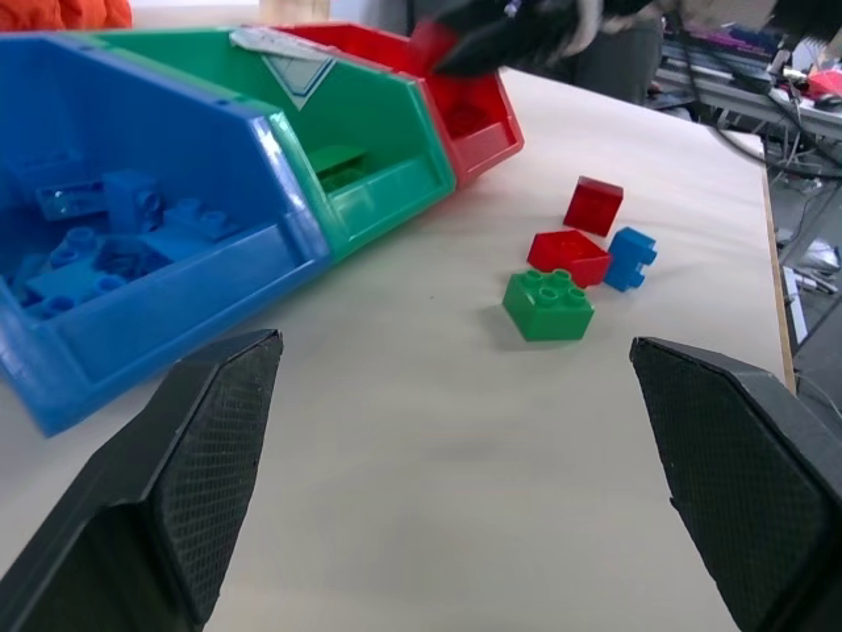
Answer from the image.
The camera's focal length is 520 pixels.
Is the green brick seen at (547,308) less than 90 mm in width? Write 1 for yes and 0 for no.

1

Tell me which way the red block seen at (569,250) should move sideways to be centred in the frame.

Left

